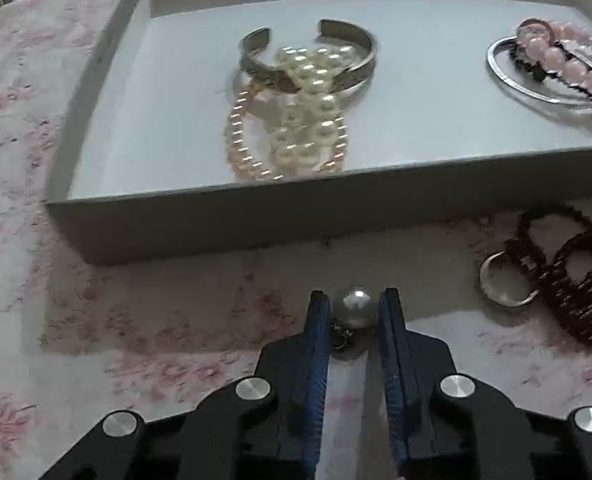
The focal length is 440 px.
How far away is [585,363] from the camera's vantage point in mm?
114

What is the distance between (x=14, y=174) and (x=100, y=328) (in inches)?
3.83

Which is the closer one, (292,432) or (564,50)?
(292,432)

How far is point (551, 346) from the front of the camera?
0.12 meters

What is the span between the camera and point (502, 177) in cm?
12.7

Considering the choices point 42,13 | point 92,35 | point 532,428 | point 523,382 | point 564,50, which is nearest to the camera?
point 532,428

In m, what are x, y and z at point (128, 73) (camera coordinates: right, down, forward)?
(-0.089, -0.083, 0.202)

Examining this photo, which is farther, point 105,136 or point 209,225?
point 105,136

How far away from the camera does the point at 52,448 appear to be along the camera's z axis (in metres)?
0.11

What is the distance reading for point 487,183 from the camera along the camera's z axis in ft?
0.42

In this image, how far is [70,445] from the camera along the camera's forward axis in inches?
4.31

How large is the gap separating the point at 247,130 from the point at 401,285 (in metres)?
0.09

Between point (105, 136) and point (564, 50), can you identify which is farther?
point (564, 50)

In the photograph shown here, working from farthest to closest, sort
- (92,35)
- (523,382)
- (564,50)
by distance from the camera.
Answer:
1. (92,35)
2. (564,50)
3. (523,382)

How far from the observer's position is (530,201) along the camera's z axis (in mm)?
143

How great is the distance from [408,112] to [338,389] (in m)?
0.12

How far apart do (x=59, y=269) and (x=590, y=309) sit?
0.18 meters

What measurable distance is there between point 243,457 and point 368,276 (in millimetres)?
81

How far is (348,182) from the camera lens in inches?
4.69

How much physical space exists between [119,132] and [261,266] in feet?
0.31

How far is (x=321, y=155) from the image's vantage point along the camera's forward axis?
0.16 m

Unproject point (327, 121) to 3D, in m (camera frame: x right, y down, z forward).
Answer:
(0.012, -0.046, 0.165)

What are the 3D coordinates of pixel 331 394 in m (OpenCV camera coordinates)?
(0.009, 0.044, 0.118)
